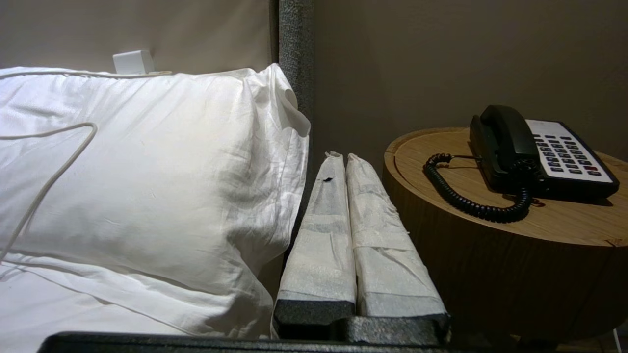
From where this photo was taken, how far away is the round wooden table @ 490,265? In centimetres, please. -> That's 39 centimetres.
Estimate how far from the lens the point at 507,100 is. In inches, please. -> 30 inches or so.
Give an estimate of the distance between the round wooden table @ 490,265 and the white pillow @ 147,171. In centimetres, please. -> Around 42 centimetres, point to point.
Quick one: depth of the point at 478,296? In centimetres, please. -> The point at 478,296 sits about 42 centimetres away.
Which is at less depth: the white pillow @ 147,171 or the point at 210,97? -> The white pillow @ 147,171, by the look of it.
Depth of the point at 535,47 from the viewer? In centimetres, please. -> 70 centimetres from the camera.
